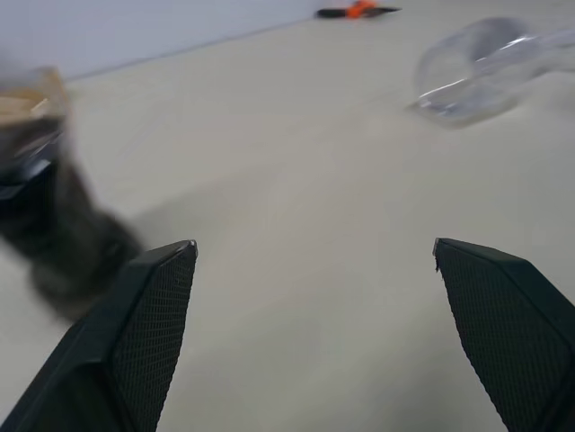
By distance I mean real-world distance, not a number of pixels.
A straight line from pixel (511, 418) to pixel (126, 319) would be 7.6 centimetres long.
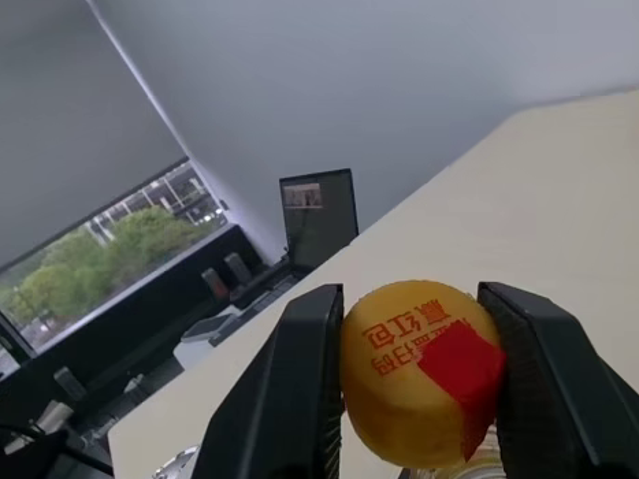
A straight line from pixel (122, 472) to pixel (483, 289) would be 56.3 centimetres long.
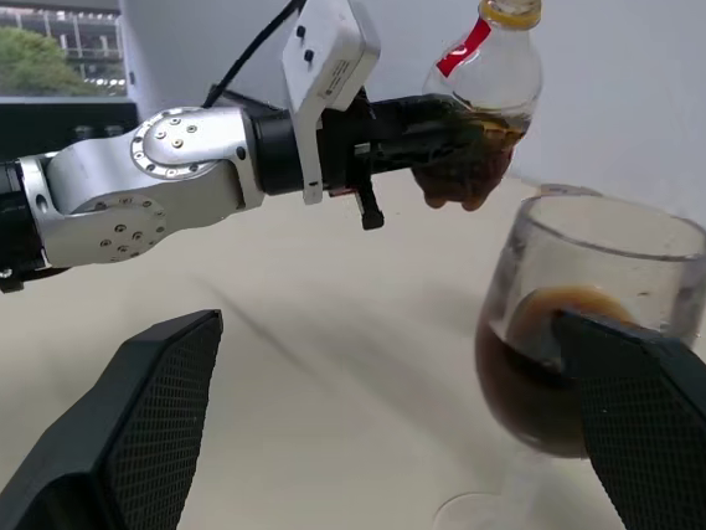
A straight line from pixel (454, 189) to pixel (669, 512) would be 26.6 centimetres long.
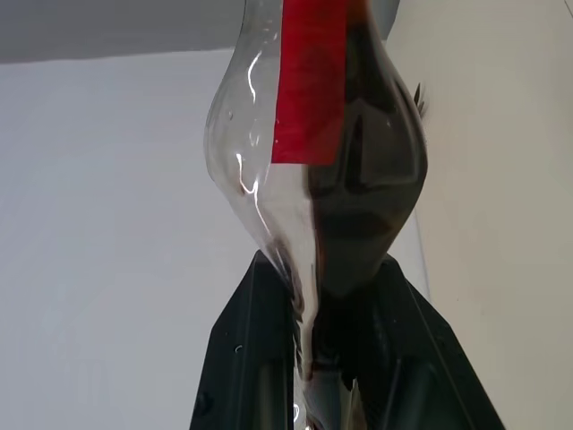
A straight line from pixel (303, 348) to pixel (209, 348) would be 2.1 centimetres long.
